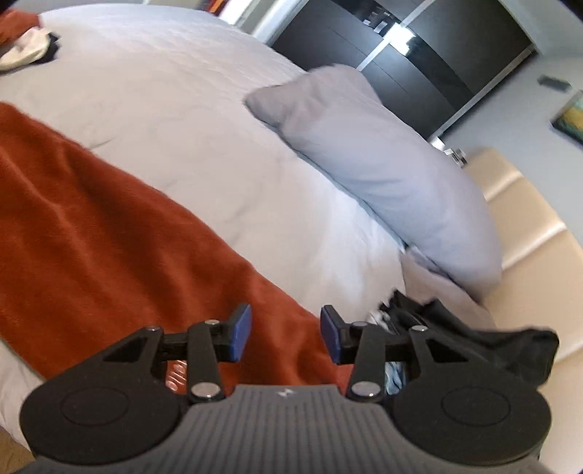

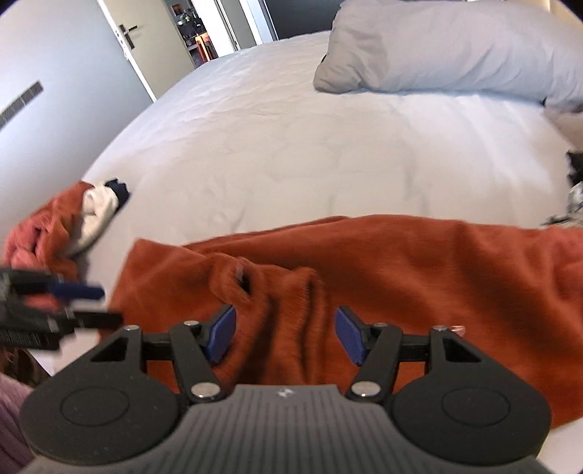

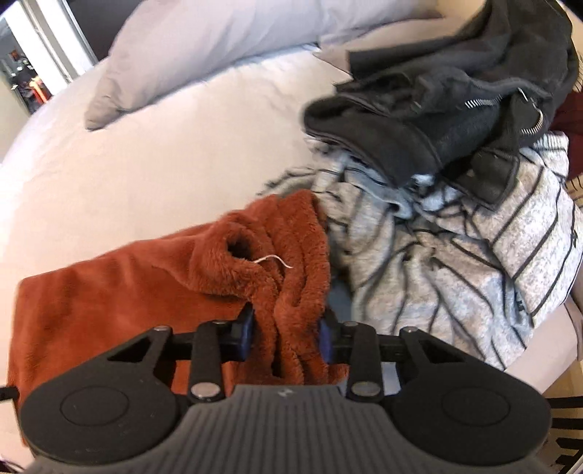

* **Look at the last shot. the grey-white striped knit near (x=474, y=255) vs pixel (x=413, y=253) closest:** grey-white striped knit near (x=474, y=255)
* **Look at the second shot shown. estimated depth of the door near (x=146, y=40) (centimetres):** 156.7
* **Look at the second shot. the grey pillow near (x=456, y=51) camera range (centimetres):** 40.7
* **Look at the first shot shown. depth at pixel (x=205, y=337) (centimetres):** 8.5
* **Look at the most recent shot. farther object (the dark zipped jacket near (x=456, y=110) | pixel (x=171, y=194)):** pixel (x=171, y=194)
